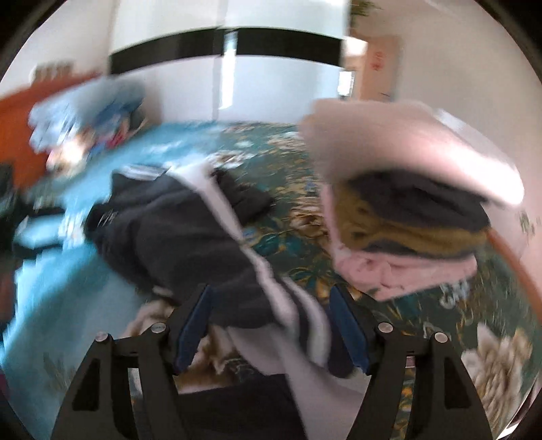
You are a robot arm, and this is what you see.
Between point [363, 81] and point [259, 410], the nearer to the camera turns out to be point [259, 410].
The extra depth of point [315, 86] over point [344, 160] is 1187 millimeters.
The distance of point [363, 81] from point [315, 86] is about 1568 millimeters.
